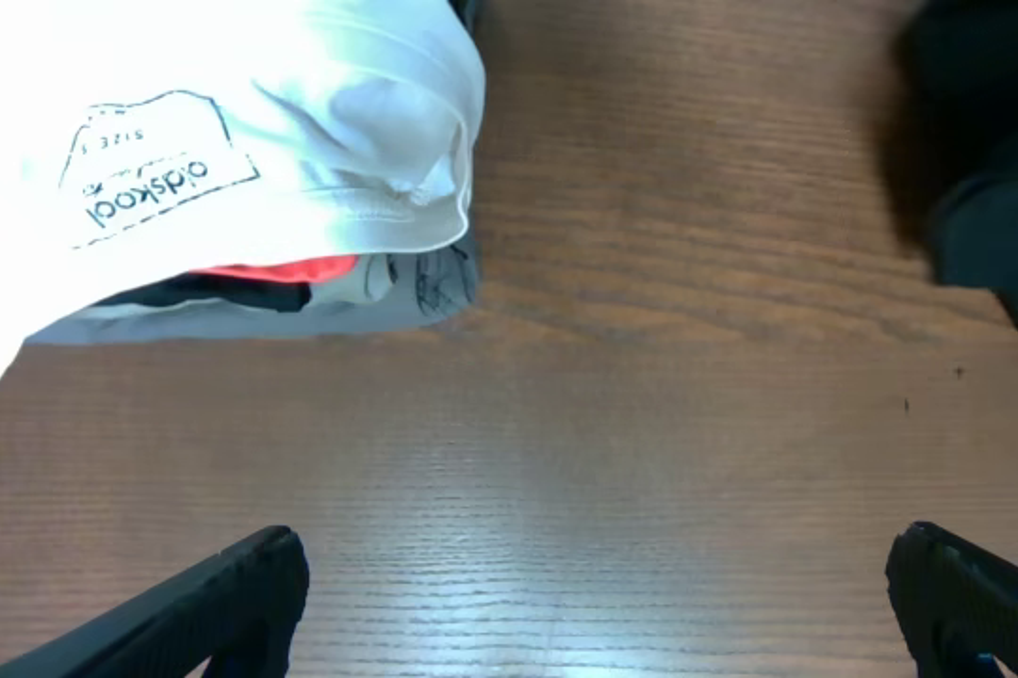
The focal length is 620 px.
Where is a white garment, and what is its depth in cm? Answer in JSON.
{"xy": [242, 130], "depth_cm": 18.2}
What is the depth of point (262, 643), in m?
0.084
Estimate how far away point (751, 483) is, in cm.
33.0
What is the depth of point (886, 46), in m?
0.354
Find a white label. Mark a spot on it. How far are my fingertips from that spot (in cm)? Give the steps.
Where the fingertips would meet: at (594, 556), depth ≈ 9.5 cm
White label: at (153, 157), depth ≈ 17.7 cm
Forward = object depth - fingertip depth = 17.7 - 9.5 = 8.2 cm
Right of the fingertips ≈ -13.0 cm
Down from the fingertips ≈ -8.7 cm
Distance = sqrt(forward^2 + right^2 + down^2) = sqrt(8.2^2 + (-13.0)^2 + (-8.7)^2) = 17.7 cm
